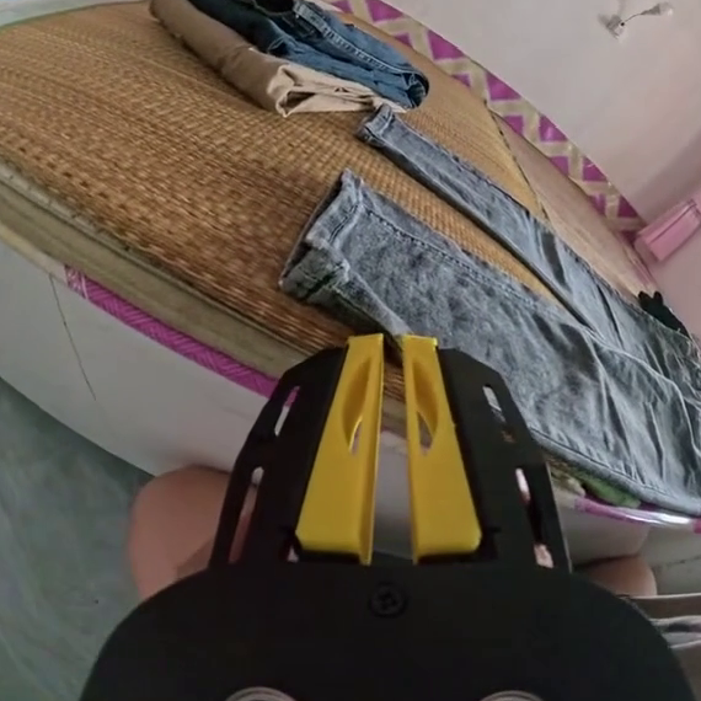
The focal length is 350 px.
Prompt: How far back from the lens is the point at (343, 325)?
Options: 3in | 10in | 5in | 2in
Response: 10in

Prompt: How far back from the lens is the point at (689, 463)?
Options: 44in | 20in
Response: 20in

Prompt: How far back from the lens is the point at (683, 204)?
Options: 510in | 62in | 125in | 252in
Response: 62in

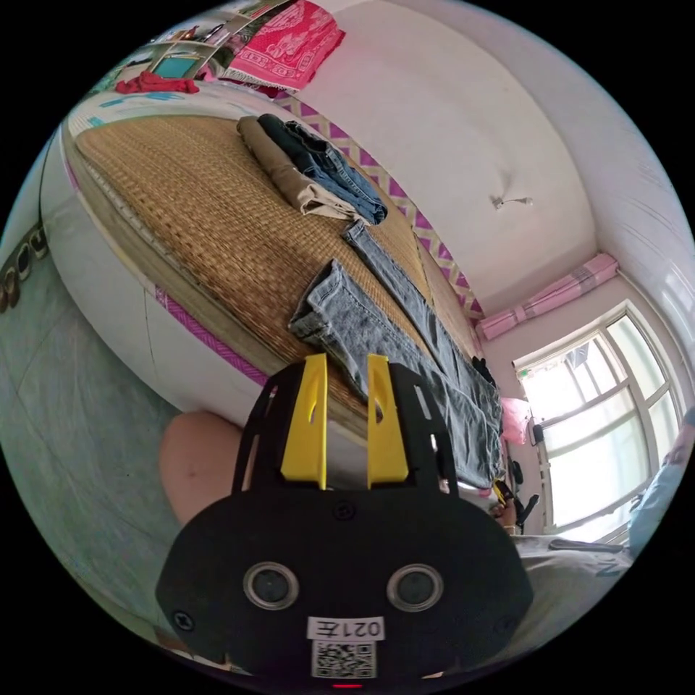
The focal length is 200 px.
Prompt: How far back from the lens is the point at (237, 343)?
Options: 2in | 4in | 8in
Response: 8in

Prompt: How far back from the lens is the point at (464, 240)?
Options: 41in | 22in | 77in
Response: 77in

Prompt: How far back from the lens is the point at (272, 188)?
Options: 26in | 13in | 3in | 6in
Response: 13in

